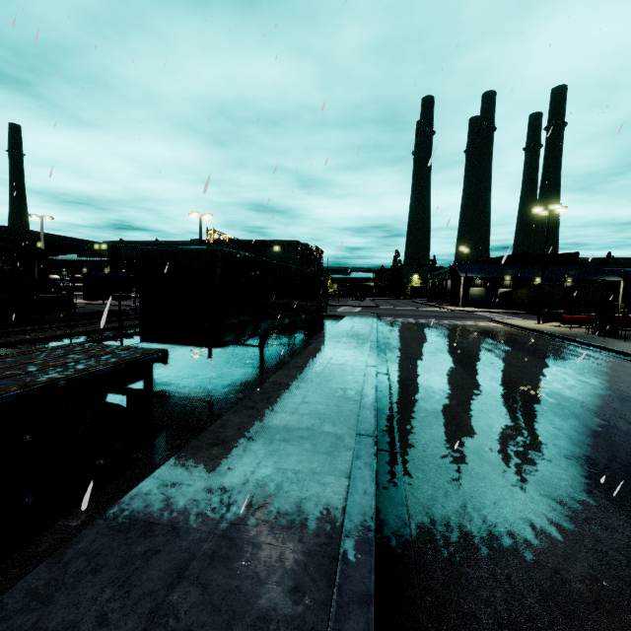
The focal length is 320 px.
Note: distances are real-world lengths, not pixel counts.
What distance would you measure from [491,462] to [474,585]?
101 inches

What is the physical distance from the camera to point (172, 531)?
3.14 m

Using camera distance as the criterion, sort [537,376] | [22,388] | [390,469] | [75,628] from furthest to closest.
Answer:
[537,376], [390,469], [22,388], [75,628]

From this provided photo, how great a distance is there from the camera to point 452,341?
17.8 meters

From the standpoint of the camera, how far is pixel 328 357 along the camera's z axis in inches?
449

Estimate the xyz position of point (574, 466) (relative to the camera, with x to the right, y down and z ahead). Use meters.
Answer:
(4.17, 2.44, 5.08)

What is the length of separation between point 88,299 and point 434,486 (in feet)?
79.2

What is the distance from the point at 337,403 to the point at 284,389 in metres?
1.47

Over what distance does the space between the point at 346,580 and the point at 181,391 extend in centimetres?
712

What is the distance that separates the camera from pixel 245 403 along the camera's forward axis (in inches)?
261

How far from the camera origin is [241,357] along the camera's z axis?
1302 centimetres

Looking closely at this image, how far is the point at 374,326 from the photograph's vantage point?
21312 millimetres

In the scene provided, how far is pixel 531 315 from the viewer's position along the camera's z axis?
141ft

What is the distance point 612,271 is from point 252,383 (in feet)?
253

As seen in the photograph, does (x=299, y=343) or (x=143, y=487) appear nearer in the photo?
(x=143, y=487)

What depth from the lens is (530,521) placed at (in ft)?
12.6

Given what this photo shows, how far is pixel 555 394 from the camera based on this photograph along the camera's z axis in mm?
8773

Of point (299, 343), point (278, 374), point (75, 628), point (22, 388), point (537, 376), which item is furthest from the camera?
point (299, 343)

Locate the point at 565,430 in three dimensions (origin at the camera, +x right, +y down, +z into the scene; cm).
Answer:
(512, 235, 646)

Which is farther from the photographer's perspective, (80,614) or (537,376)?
(537,376)

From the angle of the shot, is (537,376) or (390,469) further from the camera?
(537,376)

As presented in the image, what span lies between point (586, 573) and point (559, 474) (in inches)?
79.6

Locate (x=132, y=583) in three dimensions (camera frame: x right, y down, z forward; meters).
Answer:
(-1.50, 2.20, 2.59)
